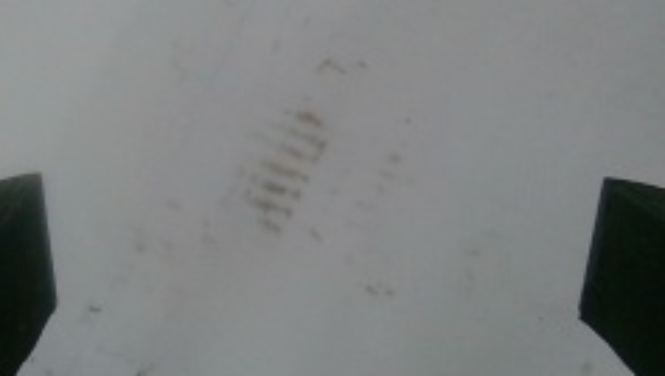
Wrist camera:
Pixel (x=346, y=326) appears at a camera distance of 0.354 meters.
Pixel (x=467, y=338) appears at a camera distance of 0.355 meters.
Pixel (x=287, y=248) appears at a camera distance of 0.354 meters.
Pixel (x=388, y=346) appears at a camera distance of 0.354 meters.
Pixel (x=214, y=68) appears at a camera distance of 0.356 meters.
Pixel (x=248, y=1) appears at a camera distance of 0.357 meters.
